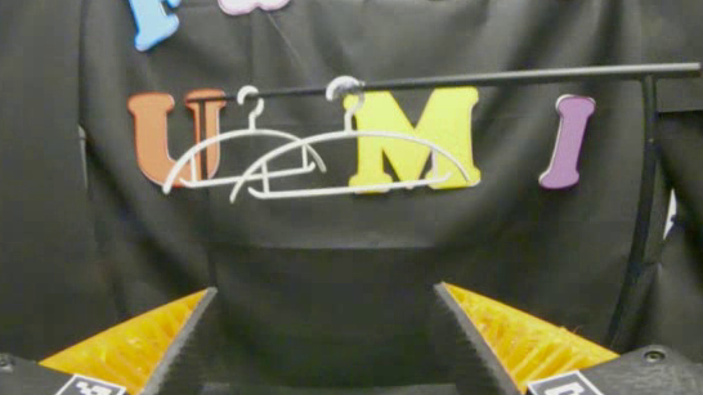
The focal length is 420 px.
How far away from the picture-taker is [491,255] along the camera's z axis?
1.055m

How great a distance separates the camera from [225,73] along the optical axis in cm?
100.1

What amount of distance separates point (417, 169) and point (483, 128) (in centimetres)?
20.3

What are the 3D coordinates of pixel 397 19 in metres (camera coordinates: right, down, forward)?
(0.120, -0.499, 0.935)

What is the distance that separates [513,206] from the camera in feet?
3.351

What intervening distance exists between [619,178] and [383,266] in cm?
67.2

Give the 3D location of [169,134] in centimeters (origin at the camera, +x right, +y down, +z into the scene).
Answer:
(-50.7, -18.3, 105.4)

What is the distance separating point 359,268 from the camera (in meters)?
1.072

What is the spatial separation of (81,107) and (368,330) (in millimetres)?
1111

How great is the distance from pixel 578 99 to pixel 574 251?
17.99 inches

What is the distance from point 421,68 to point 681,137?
2.338 ft

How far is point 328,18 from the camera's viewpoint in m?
0.944

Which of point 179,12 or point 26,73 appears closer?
point 26,73

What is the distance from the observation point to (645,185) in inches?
34.00

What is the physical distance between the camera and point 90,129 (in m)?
1.032

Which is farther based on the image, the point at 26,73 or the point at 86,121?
the point at 86,121

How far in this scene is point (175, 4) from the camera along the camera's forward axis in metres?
0.951

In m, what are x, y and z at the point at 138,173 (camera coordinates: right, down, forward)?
(-0.615, -0.057, 1.084)

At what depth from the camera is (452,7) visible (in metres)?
0.914

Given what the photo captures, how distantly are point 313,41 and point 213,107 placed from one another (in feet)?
1.091
